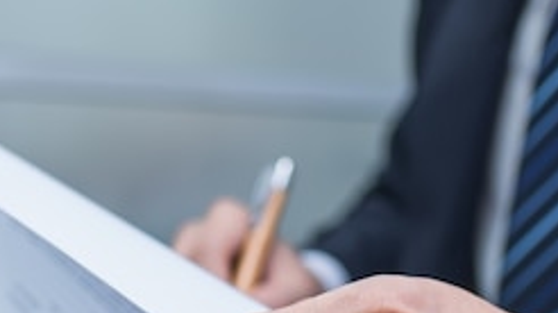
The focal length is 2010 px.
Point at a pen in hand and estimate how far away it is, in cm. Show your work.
Pixel: (264, 223)
Edges: (243, 291), (284, 157)
Apparent size = √((284 - 243)² + (291 - 157)²) = 140 px
Actual size ≈ 6.7 cm
Distance from the camera = focal length · actual size / apparent size = 2010 · 6.7 / 140 = 96.2 cm
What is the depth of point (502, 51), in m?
1.102
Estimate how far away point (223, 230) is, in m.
0.981
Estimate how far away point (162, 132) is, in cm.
125.8
